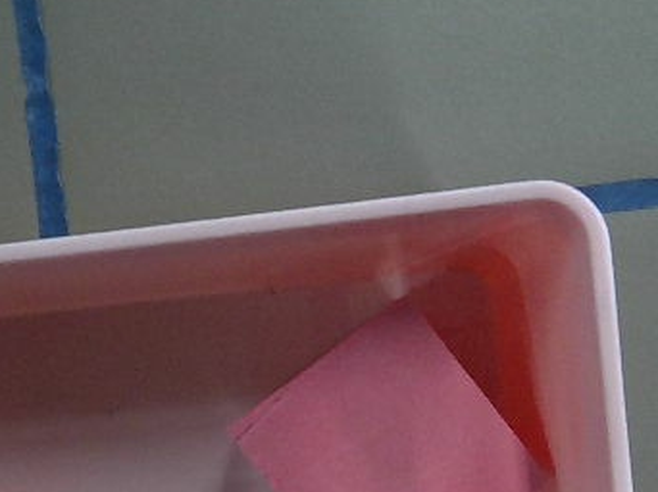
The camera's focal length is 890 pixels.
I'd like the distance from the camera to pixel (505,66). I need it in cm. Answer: It's 31 centimetres away.
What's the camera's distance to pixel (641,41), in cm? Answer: 30 centimetres.
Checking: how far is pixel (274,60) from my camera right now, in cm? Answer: Estimated at 31 centimetres.
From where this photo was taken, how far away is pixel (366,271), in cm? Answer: About 29 centimetres.
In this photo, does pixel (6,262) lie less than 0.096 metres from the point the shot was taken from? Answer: nope
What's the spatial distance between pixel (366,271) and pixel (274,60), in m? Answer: ~0.08 metres
